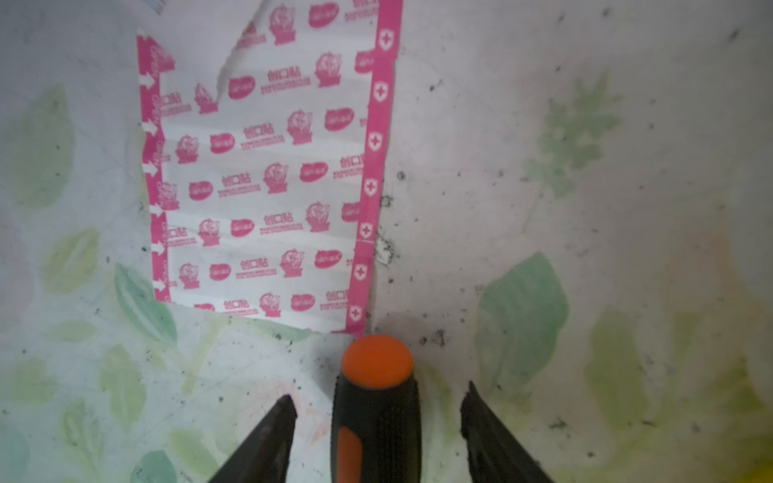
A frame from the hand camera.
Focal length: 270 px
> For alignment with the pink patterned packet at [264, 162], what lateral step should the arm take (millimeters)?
left 39 millimeters
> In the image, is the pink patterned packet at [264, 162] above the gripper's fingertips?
yes
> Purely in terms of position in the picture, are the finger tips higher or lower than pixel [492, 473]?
higher
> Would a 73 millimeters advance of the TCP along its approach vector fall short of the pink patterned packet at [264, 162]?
no
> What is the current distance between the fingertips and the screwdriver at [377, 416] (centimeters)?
1.8 centimeters
